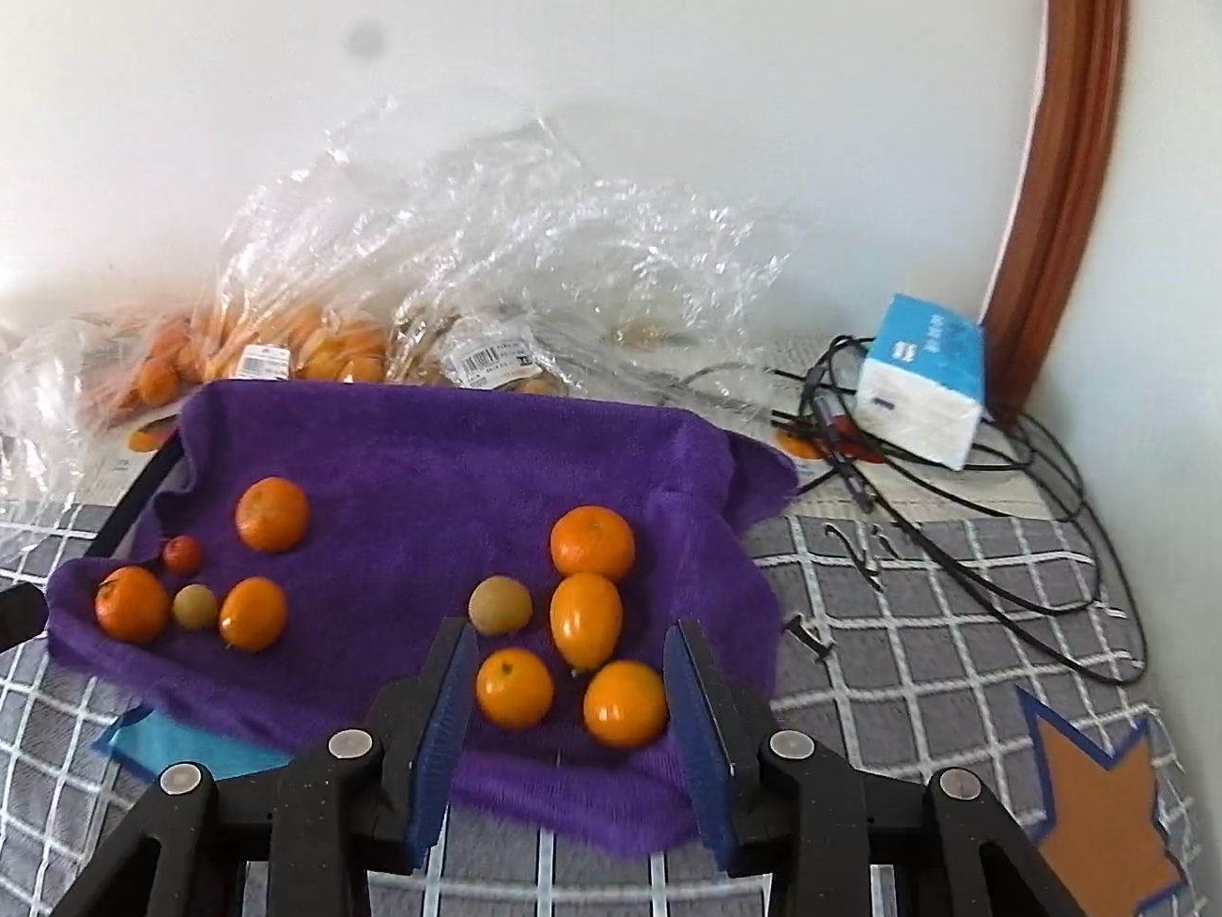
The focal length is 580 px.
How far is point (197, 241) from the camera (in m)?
0.408
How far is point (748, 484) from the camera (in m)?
0.310
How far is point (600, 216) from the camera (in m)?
0.334
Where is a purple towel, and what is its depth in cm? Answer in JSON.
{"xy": [447, 469], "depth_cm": 33.1}
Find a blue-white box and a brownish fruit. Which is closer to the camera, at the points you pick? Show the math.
Blue-white box: at (926, 380), depth ~ 31.5 cm
Brownish fruit: at (501, 605), depth ~ 24.4 cm
Depths: 24.4 < 31.5
Closer to the camera: brownish fruit
